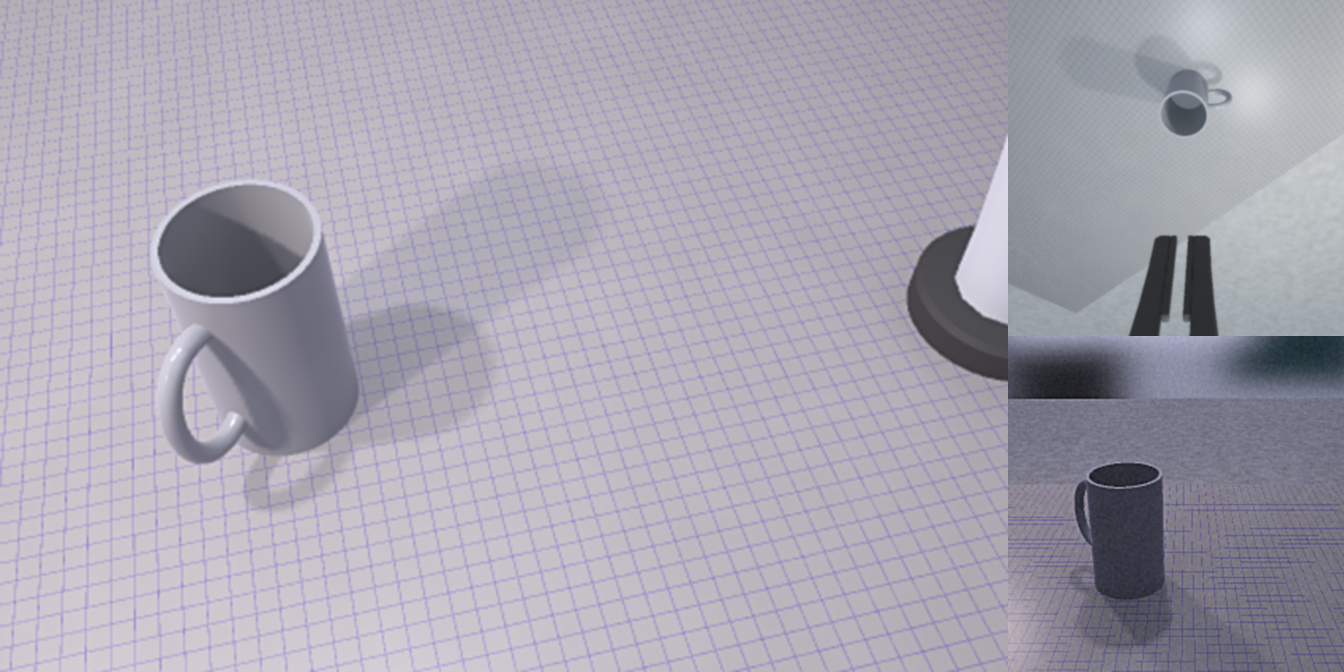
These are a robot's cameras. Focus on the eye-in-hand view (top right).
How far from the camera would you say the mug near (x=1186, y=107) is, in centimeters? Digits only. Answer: 47.8
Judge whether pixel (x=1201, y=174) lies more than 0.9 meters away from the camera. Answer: no
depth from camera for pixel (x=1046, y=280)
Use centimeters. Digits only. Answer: 81.6
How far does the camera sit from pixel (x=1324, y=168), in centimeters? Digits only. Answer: 136.4
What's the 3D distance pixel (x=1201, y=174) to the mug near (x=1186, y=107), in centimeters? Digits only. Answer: 15.1
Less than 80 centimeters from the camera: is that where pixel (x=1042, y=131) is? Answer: yes
